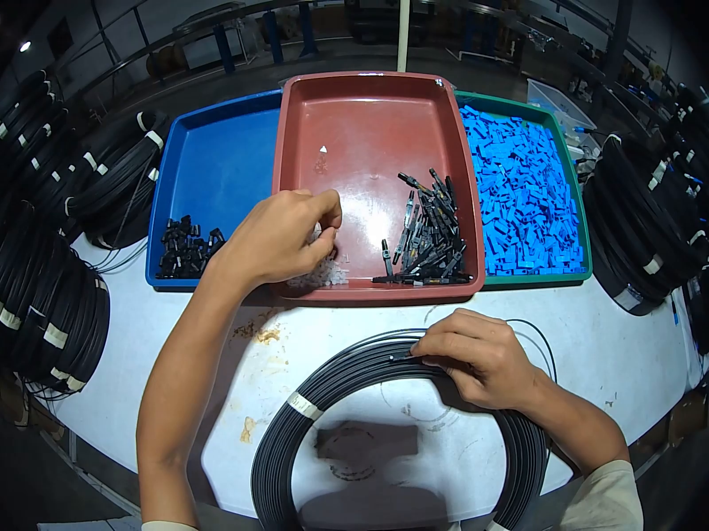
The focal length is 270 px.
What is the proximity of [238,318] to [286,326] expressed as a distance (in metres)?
0.068

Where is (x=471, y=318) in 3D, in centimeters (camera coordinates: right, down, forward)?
(10.2, 4.5, 21.9)

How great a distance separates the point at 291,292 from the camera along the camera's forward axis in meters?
0.322

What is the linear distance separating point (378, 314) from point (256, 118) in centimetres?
37.4

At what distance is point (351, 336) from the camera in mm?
324

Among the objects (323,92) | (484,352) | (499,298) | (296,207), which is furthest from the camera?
(323,92)

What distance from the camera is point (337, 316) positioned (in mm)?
337

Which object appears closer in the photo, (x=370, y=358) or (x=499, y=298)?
(x=370, y=358)

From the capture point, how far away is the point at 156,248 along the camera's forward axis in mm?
351

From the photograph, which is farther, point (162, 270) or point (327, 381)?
point (162, 270)

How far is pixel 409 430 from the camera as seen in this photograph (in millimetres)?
262

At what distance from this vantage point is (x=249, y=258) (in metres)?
0.227

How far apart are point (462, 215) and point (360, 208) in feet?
0.468

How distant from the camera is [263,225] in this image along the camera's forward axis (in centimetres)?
23.1

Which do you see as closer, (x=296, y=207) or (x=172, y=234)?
(x=296, y=207)

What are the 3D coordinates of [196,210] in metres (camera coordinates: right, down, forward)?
(-0.254, -0.090, 0.381)

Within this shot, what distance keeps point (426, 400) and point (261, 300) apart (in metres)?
0.242

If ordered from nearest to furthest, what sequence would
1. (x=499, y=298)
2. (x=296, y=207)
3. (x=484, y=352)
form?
(x=484, y=352) < (x=296, y=207) < (x=499, y=298)

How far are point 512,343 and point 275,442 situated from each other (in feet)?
0.770

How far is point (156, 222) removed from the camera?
1.156ft

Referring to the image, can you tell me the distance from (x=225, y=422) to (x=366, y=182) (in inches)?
14.65

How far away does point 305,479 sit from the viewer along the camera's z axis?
231 millimetres

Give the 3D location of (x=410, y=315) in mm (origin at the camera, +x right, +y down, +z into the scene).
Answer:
(71, 63, 336)
